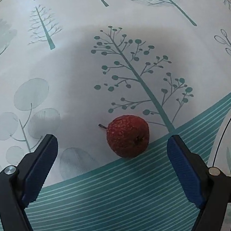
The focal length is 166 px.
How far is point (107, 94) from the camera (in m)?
0.148
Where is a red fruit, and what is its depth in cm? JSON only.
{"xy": [128, 136], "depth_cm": 10.8}
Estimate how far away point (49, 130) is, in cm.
14.1
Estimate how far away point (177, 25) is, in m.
0.168
